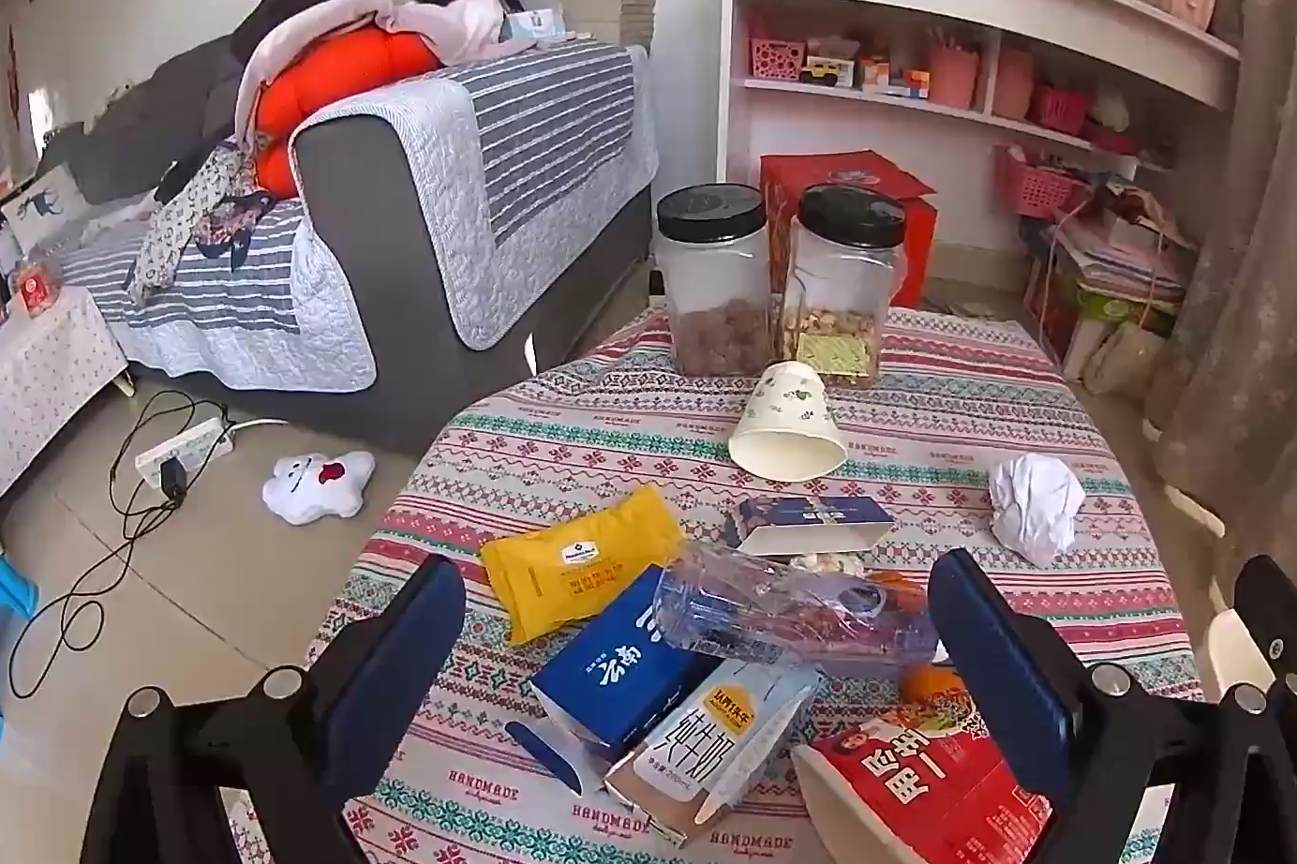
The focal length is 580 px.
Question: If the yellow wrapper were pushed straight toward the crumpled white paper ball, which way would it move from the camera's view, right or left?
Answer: Right

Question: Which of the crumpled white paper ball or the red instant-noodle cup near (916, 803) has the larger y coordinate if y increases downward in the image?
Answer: The red instant-noodle cup

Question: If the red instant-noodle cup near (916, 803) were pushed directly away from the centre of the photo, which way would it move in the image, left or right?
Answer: Right

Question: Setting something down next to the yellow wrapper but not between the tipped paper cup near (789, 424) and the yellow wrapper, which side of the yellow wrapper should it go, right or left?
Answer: Left

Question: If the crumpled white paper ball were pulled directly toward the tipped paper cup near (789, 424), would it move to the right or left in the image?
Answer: Left

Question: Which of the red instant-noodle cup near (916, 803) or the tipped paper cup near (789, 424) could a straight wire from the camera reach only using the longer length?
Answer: The tipped paper cup

